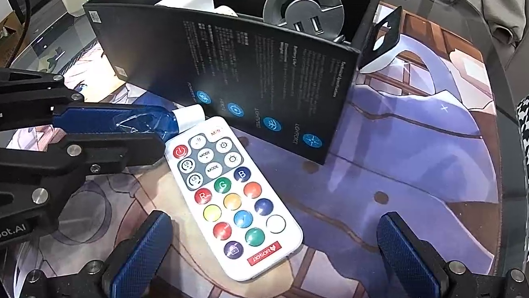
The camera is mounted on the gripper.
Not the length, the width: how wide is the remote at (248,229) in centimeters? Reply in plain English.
Probably around 3.9 centimeters.
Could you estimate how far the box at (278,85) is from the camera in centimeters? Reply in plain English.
Roughly 10.0 centimeters.
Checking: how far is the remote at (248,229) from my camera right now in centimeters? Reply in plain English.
10.9 centimeters.
